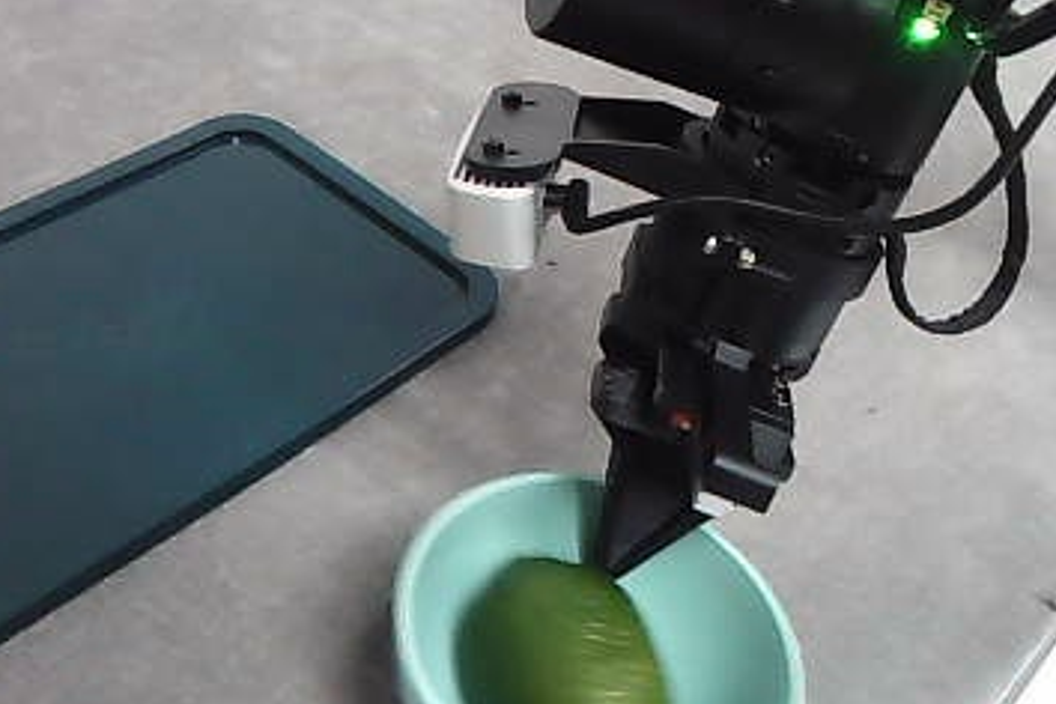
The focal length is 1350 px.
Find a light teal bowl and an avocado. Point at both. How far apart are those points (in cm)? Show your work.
Light teal bowl: pixel (717, 624), depth ≈ 41.9 cm
Avocado: pixel (565, 690), depth ≈ 38.3 cm
Offset across the image ≈ 4.8 cm
Depth offset = 41.9 − 38.3 = 3.6 cm
Distance = √(offset across the image² + depth offset²) = √(4.8² + 3.6²) = 6.0 cm
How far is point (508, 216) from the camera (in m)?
0.371
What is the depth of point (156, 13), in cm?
66.6
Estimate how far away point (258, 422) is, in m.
0.490
